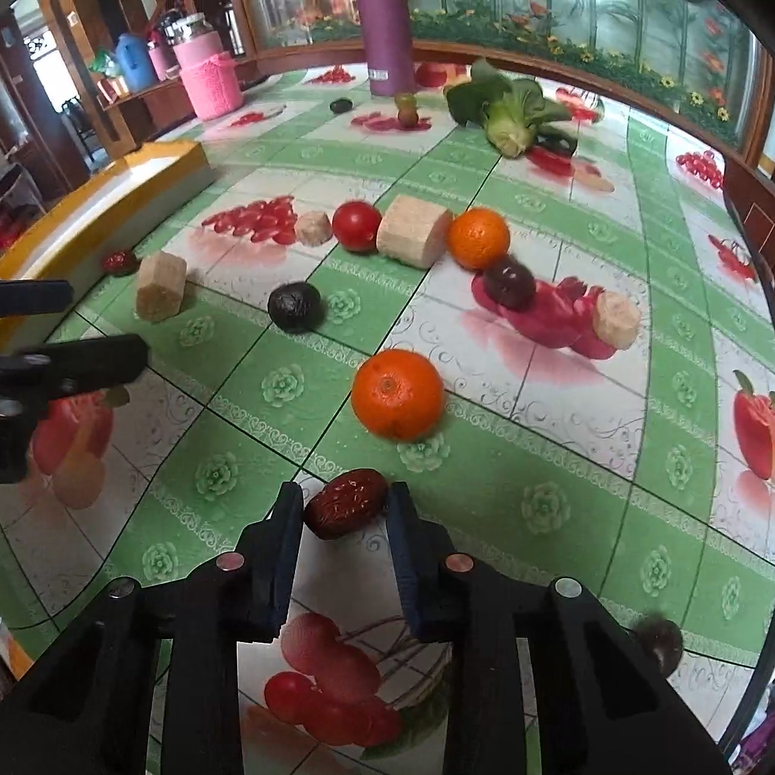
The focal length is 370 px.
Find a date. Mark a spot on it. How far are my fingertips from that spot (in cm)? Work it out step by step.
Where the fingertips would meet: pixel (342, 498), depth: about 12.9 cm
Date: pixel (347, 502), depth: about 11.8 cm
Ahead = object depth - fingertip depth = 11.8 - 12.9 = -1.1 cm
Right of the fingertips: about 0.2 cm
Down from the fingertips: about -0.2 cm
Distance = sqrt(ahead^2 + right^2 + down^2) = sqrt((-1.1)^2 + 0.2^2 + (-0.2)^2) = 1.1 cm
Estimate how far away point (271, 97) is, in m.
0.420
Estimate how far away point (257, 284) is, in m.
0.201
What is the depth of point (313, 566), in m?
0.127
